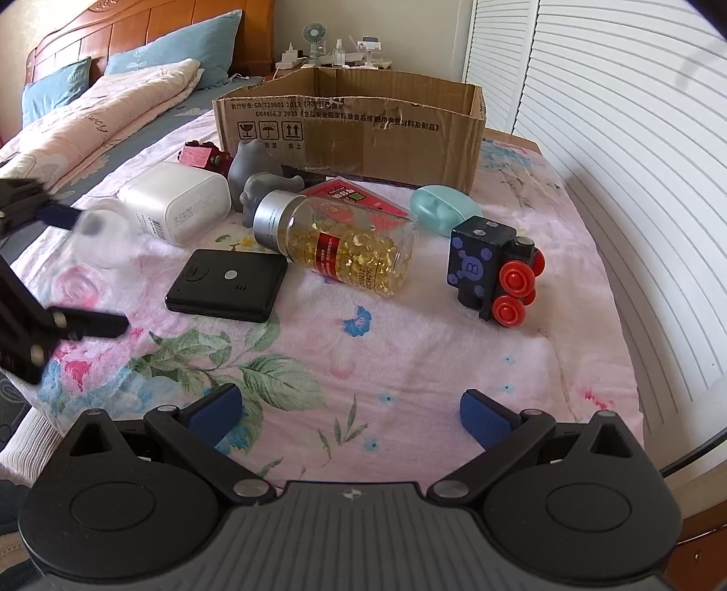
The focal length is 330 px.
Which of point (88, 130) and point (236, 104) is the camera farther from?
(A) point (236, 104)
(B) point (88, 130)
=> (B) point (88, 130)
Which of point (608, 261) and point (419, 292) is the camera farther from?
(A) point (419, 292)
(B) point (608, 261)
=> (B) point (608, 261)
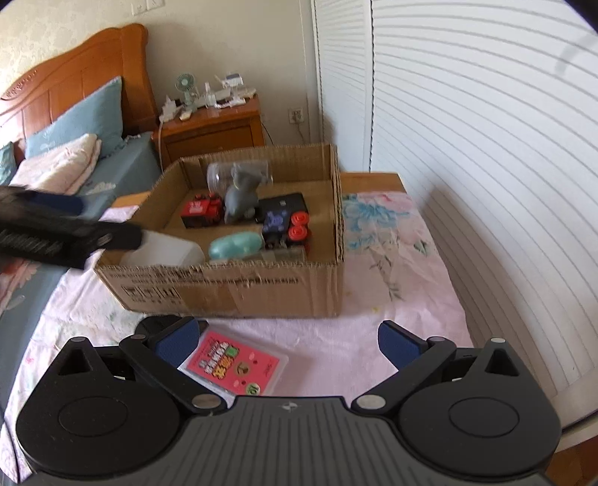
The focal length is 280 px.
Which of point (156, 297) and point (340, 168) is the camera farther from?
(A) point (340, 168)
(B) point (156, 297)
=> (A) point (340, 168)
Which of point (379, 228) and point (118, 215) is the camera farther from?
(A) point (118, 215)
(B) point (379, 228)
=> (A) point (118, 215)
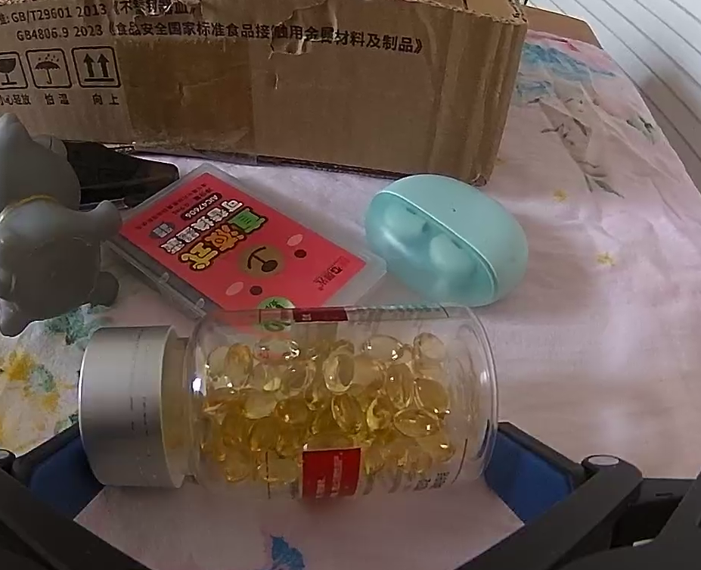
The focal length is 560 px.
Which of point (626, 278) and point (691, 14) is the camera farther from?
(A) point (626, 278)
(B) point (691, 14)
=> (B) point (691, 14)
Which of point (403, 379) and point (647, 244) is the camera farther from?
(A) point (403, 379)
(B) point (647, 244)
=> (B) point (647, 244)
